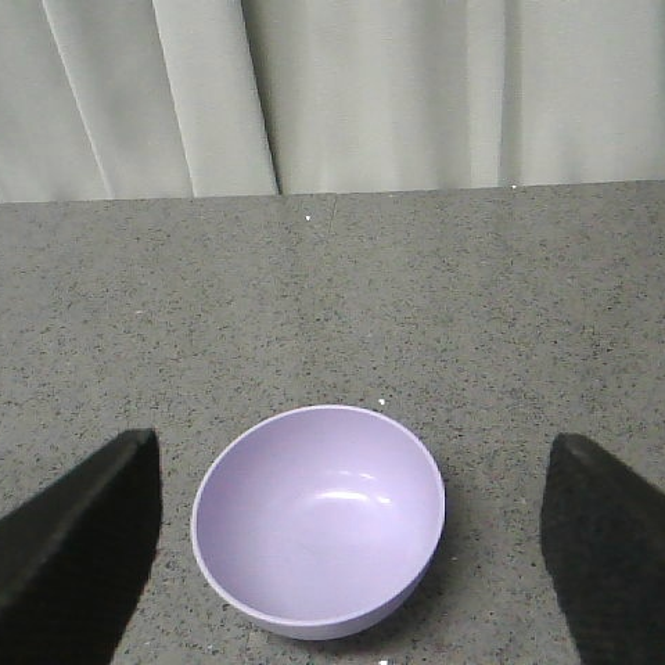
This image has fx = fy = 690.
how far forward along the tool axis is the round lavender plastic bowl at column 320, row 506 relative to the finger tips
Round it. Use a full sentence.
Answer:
The approach depth from the fingertips to the round lavender plastic bowl at column 320, row 506 is about 24 centimeters.
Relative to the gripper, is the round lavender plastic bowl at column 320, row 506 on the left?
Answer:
yes
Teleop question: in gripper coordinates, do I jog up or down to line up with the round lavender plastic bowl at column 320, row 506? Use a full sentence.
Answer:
To aim directly at the round lavender plastic bowl at column 320, row 506, the end effector must shift, in its own frame, down.
